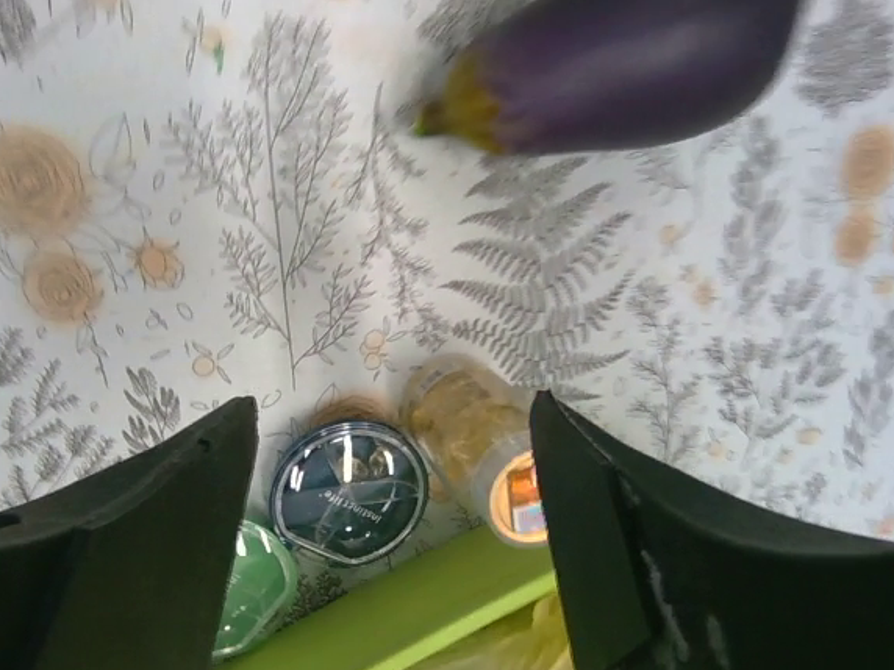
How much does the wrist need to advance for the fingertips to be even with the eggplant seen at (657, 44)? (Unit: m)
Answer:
0.137
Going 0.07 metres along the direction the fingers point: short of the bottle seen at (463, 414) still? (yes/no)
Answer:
no
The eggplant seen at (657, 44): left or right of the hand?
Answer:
right
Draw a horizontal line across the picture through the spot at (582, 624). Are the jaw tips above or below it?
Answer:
above
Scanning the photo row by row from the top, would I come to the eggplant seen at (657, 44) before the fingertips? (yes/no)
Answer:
yes
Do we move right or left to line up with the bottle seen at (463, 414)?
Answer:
right
